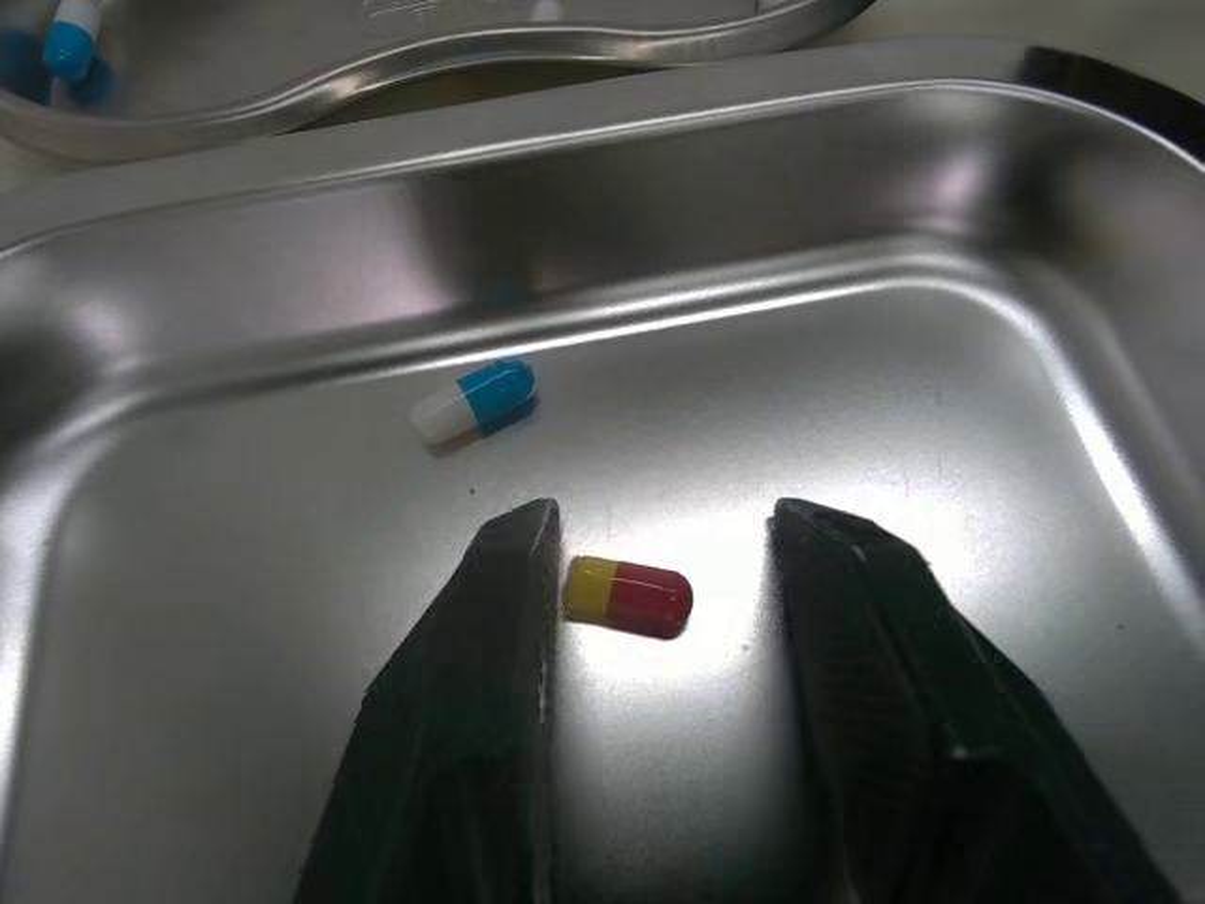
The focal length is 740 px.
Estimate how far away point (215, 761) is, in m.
0.10
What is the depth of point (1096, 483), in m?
0.11
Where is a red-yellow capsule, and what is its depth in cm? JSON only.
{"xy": [629, 596], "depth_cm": 9.8}
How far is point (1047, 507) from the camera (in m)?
0.10
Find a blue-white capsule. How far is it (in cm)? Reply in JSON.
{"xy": [473, 398], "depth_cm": 10.8}
